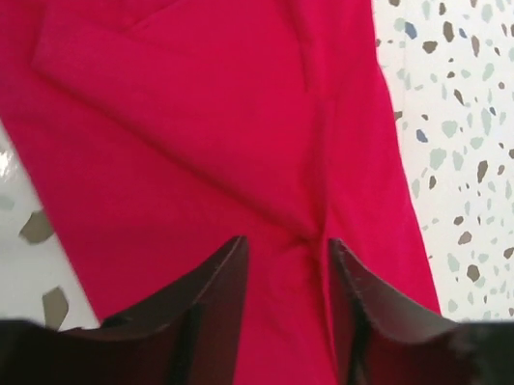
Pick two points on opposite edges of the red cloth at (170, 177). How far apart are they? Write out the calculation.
Actual size: about 23.9 cm
Opposite edges: (45, 205), (394, 129)
Apparent size = sqrt((394 - 45)^2 + (205 - 129)^2) = 357 px
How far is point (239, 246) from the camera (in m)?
0.13
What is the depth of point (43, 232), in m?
0.19
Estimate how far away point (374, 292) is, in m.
0.09
